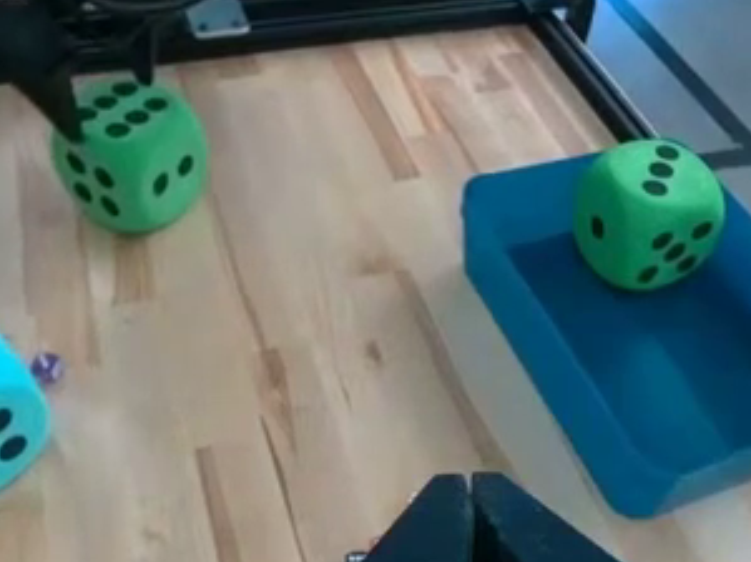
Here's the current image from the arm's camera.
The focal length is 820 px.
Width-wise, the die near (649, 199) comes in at 0.102 metres.
